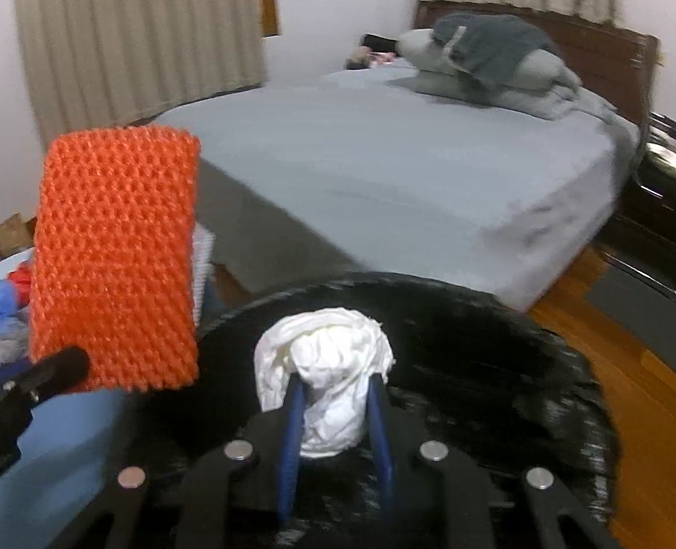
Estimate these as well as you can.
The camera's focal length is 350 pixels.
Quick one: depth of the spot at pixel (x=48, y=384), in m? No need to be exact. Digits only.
0.11
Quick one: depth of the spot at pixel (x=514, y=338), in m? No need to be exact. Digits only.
0.25
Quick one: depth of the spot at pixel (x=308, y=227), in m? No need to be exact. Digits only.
0.57
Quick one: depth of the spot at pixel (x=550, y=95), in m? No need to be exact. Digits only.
1.07
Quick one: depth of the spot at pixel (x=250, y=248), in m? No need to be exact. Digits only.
0.85
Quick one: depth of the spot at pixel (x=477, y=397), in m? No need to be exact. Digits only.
0.28
